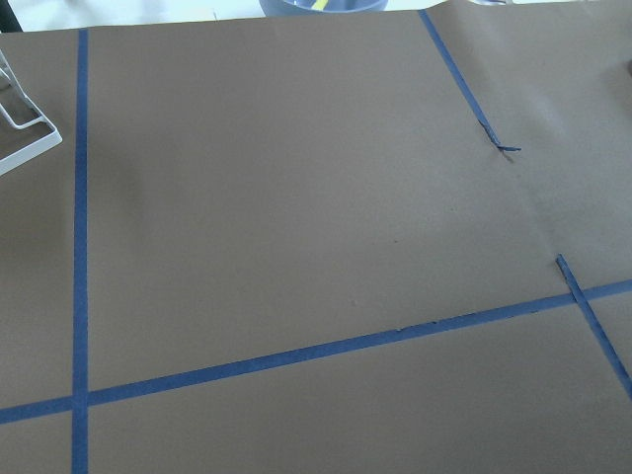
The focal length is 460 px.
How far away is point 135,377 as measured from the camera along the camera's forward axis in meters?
0.324

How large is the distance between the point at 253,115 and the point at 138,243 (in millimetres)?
174

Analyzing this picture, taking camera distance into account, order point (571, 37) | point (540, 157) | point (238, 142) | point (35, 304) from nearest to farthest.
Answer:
point (35, 304)
point (238, 142)
point (540, 157)
point (571, 37)

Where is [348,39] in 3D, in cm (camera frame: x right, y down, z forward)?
(3.7, -23.4, 53.5)

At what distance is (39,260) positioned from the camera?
361mm

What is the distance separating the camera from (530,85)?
52.7 cm

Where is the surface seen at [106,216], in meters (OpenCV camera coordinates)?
(-0.177, -0.019, 0.386)

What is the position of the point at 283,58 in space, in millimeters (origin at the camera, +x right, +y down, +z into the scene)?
(-36, -200, 507)

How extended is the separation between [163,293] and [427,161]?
27.5cm

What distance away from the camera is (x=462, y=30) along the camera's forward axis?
1.850 ft

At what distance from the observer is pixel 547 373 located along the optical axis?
357 mm

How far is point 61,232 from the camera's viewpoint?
0.375m

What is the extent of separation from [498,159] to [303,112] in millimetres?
203

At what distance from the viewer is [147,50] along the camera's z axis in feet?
1.610

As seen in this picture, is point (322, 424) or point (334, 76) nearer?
point (322, 424)

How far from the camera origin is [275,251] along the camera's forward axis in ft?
1.266

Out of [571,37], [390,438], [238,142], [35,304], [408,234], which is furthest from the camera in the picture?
[571,37]

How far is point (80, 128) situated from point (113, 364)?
231 mm

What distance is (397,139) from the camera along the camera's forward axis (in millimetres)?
464

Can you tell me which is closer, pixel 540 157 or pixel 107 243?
pixel 107 243

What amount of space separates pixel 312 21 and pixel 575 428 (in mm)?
489

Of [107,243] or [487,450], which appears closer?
[487,450]

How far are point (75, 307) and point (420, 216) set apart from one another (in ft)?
0.966
